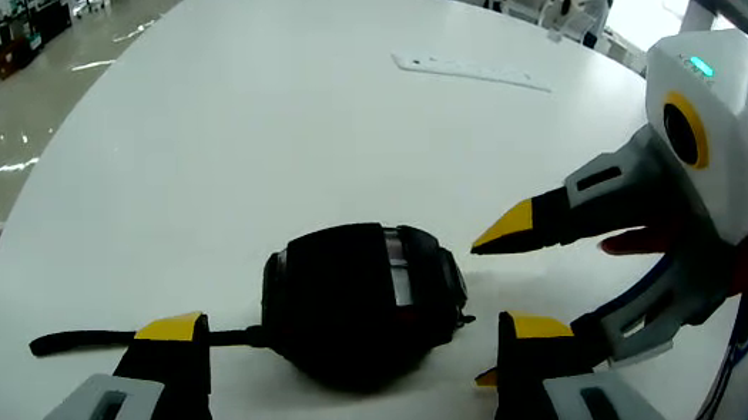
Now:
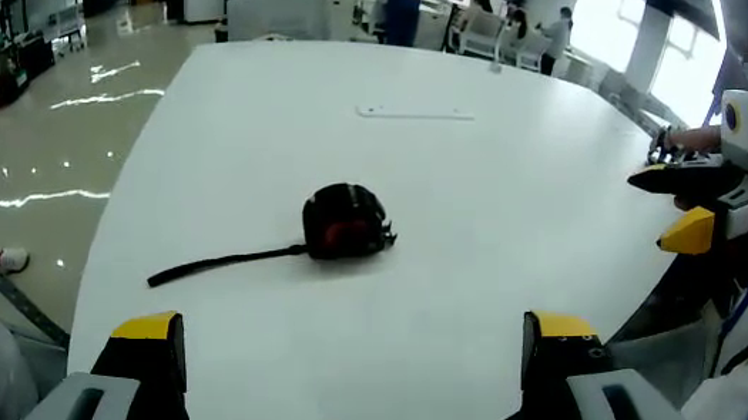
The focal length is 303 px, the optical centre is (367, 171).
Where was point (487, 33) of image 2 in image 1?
[531, 4]
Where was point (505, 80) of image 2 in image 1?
[566, 50]
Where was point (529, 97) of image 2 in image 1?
[595, 74]
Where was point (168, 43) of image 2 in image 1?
hidden
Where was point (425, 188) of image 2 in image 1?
[507, 198]
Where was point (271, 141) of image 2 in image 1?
[254, 101]
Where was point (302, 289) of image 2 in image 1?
[268, 419]
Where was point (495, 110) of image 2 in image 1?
[567, 83]
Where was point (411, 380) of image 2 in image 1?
out of view
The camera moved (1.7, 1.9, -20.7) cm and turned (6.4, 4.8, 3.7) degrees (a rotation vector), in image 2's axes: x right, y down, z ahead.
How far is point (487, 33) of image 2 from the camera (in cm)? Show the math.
Match in image 1: (531, 4)
Lens distortion: too large to triangulate
Depth by eye ≈ 311.7 cm
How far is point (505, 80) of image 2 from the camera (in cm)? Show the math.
Match in image 1: (566, 50)
Lens distortion: too large to triangulate
Depth by eye ≈ 112.3 cm
